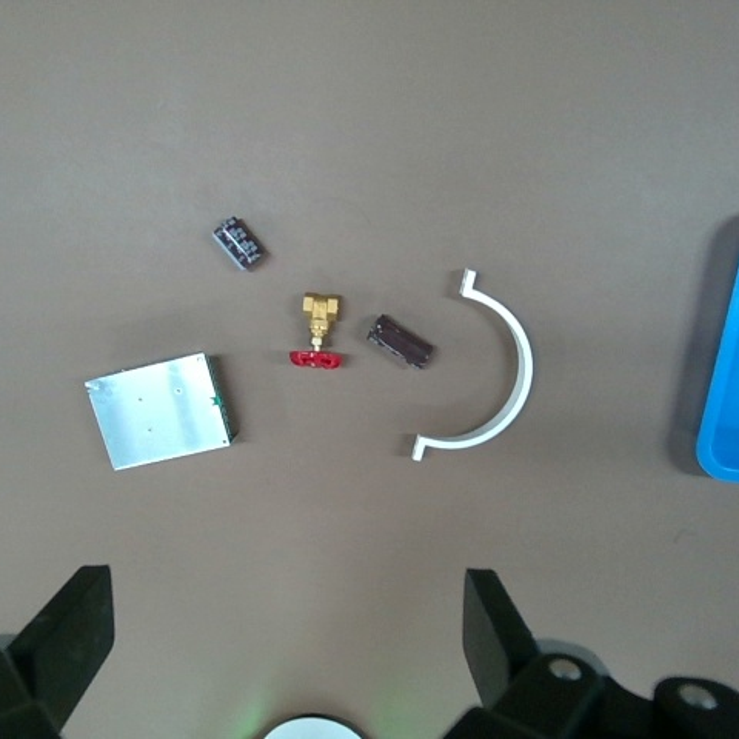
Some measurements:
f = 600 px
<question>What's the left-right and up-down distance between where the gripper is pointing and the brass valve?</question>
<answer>Approximately 0.2 cm to the right and 9.2 cm up.</answer>
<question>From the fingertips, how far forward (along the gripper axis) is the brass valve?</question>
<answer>43.3 cm ahead.</answer>
